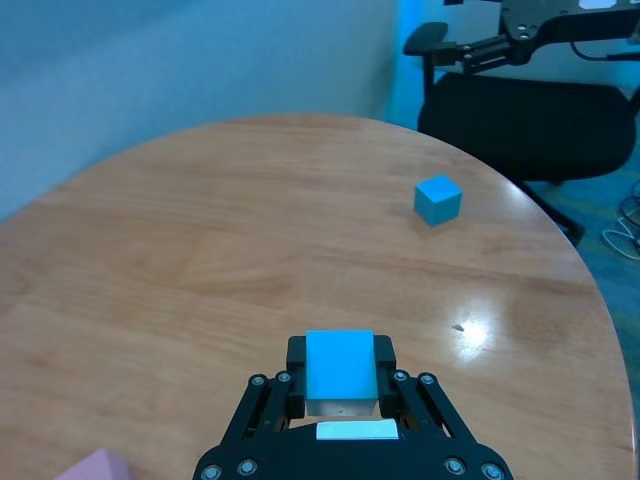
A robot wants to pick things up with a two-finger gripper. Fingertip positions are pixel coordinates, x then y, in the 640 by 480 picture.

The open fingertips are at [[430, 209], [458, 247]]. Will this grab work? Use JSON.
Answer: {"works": false, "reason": "finger_hits_object"}

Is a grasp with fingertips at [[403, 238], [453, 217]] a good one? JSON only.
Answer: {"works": false, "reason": "finger_hits_object"}

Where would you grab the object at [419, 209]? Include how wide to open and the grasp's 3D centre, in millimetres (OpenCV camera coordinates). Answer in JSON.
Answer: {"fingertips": [[410, 186], [465, 232]], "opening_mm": 78, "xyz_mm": [114, -34, 369]}

